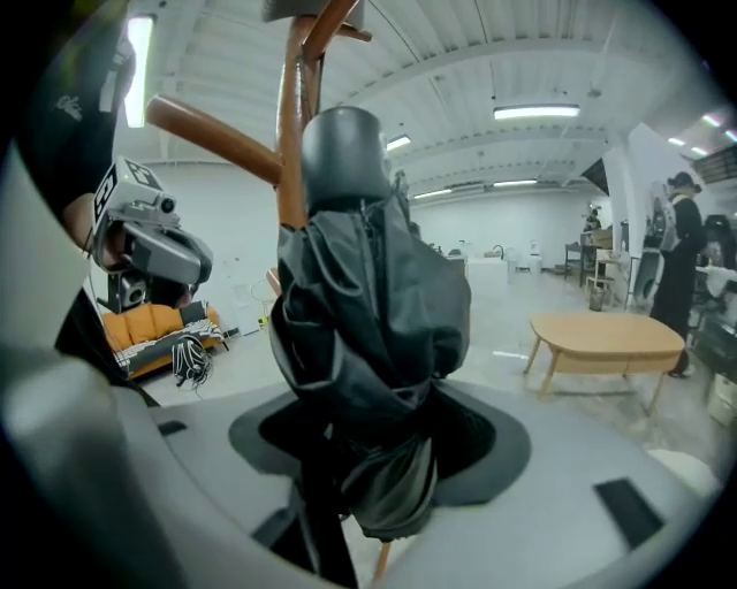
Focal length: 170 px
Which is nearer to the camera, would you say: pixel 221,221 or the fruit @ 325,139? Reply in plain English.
This photo doesn't show any fruit.
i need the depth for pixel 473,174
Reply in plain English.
Pixel 473,174 appears at a camera distance of 13 feet.
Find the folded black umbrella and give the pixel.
369,335
